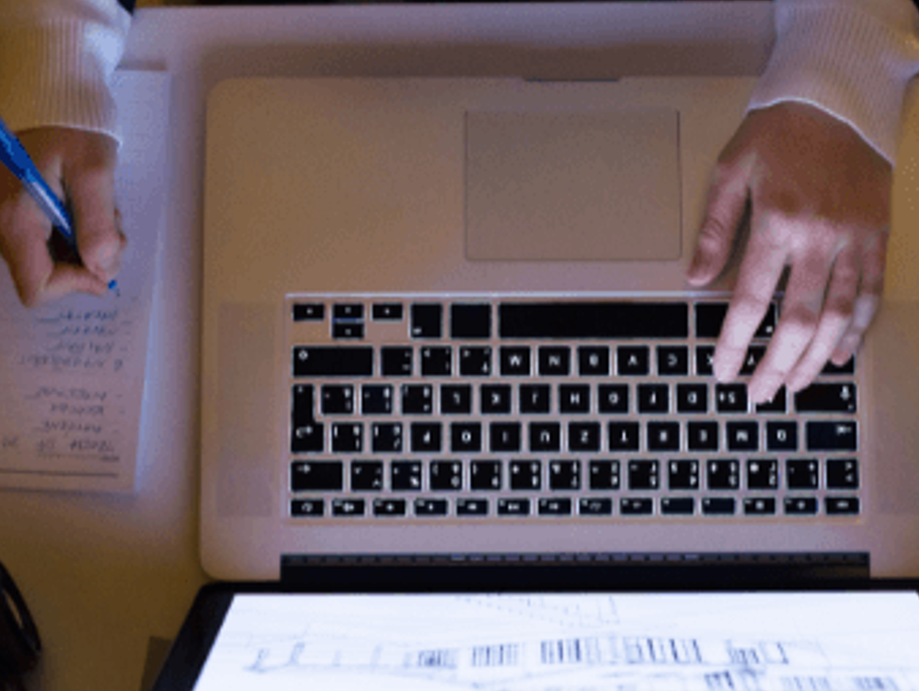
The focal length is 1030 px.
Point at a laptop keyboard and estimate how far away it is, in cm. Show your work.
Location: (553, 417)
Edge pixels: (292, 395), (857, 439)
Apparent span = sqrt((857 - 292)^2 + (439 - 395)^2) = 567 px
Actual span ≈ 27.5 cm
Depth = focal length * actual span / apparent span = 1030 * 27.5 / 567 = 50.0 cm
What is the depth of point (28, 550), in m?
0.523
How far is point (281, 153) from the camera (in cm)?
51.5
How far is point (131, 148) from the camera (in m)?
0.541
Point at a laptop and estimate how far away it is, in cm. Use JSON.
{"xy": [534, 338], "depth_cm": 50.3}
